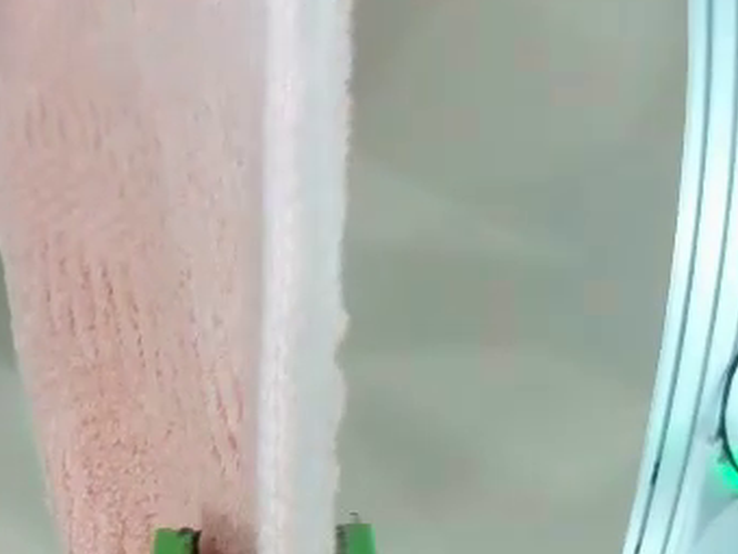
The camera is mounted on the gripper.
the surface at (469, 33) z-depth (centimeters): 46.8
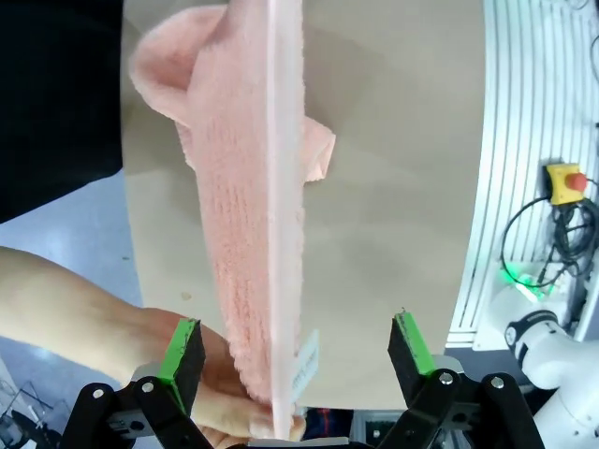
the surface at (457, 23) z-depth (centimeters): 40.8
